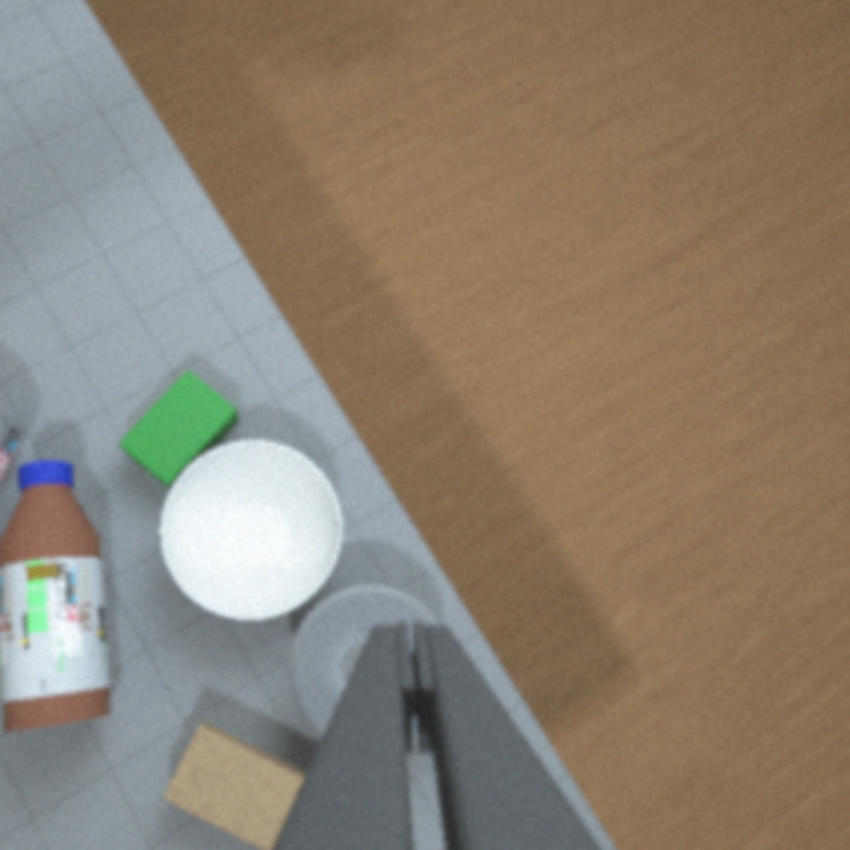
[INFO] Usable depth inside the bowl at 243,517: 0.037m
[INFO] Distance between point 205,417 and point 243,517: 0.065m
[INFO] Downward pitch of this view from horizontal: 72°
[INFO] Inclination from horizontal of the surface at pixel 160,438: 0°
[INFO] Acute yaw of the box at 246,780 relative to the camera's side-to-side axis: 25°
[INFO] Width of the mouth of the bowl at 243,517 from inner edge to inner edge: 0.098m
